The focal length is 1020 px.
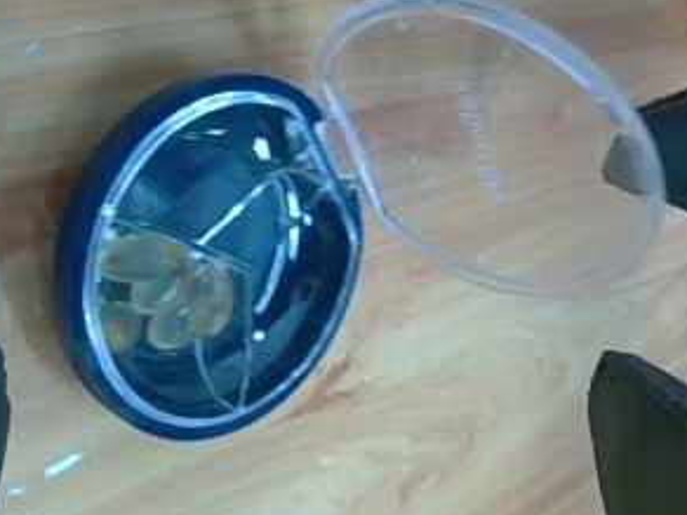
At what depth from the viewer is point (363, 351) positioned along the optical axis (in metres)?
0.264

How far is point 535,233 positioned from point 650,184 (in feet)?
0.332

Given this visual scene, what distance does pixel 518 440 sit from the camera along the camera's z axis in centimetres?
32.9

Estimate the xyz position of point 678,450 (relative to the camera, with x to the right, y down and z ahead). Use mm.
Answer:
(38, 22, 117)

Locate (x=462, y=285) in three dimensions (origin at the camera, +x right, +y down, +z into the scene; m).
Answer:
(0.033, 0.008, 0.289)

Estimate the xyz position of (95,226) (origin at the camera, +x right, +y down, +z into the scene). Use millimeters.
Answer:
(-43, -5, 176)

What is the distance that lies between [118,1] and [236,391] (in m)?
0.081

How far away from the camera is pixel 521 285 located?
0.309m

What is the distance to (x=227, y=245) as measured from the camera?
20.3cm

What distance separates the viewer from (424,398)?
0.287 metres

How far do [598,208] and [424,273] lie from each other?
0.280ft

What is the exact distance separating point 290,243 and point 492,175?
0.301 ft

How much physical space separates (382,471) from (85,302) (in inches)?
5.07

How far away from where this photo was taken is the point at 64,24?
0.598 feet

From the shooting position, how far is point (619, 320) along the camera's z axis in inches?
14.21

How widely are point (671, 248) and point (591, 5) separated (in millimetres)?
112

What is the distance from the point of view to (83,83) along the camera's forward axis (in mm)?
188

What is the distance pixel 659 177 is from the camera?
0.207m
